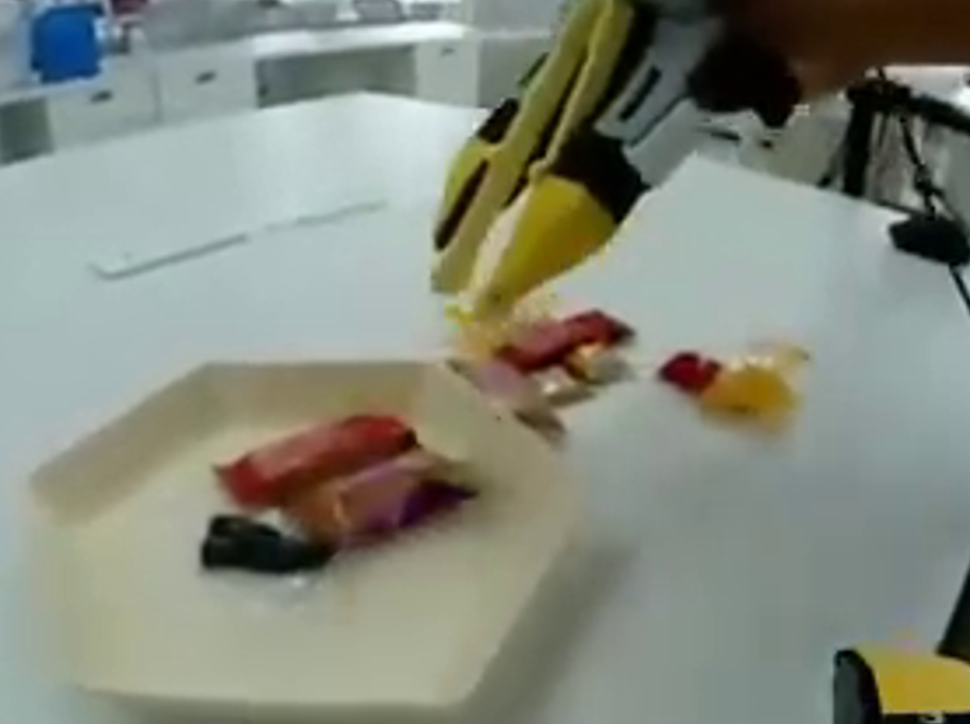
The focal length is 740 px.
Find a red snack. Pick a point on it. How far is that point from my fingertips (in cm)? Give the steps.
Where the fingertips would meet: at (375, 628), depth ≈ 12.4 cm
Red snack: at (309, 456), depth ≈ 31.1 cm
Ahead = object depth − fingertip depth = 31.1 − 12.4 = 18.7 cm
Right of the fingertips ≈ -3.2 cm
Down from the fingertips ≈ -0.2 cm
Total distance = √(ahead² + right² + down²) = √(18.7² + (-3.2)² + (-0.2)²) = 19.0 cm
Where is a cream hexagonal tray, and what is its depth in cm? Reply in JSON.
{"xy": [404, 627], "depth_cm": 24.1}
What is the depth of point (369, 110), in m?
1.225
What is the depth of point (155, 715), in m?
0.211
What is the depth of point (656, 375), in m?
0.403
